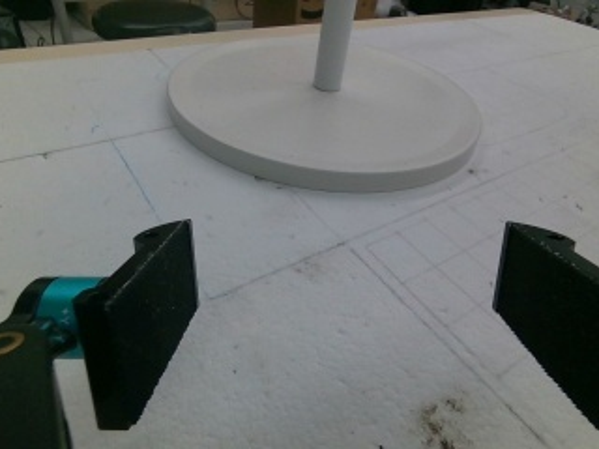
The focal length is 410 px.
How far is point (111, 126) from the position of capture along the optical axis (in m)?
0.23

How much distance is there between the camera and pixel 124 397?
2.69 inches

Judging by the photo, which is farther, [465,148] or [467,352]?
[465,148]

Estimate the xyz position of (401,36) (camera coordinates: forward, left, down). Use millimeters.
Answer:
(429, -109, -200)

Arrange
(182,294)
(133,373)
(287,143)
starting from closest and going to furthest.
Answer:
(133,373) → (182,294) → (287,143)

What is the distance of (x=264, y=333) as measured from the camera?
142 millimetres

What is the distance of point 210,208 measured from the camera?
0.622 feet

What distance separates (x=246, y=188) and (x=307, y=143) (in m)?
0.04

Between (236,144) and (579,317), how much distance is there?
172 millimetres

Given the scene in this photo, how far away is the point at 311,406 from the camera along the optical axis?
124 millimetres

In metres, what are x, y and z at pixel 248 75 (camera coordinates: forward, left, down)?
(0.282, 0.036, -0.103)

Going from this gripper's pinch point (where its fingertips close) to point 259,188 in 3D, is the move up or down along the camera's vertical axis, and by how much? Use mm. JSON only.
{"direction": "up", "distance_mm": 26}

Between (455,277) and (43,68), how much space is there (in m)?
0.30

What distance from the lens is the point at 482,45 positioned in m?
0.44

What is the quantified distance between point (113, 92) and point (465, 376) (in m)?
0.26

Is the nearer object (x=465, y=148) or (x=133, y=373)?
(x=133, y=373)

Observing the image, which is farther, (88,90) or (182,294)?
(88,90)

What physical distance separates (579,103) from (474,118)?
0.14 metres

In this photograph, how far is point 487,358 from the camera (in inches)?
5.61

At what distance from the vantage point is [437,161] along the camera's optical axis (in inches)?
8.68

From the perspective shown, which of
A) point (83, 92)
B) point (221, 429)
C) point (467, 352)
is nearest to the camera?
point (221, 429)

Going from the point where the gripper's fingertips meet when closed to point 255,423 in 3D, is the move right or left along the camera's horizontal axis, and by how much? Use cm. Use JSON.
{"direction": "left", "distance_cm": 2.5}

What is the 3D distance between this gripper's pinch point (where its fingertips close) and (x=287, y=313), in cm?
4.7

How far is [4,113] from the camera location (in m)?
0.23

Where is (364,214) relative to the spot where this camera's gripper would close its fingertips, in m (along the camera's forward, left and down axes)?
(0.084, -0.020, -0.013)

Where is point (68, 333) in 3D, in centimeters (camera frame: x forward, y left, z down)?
(7.2, 4.0, 1.9)
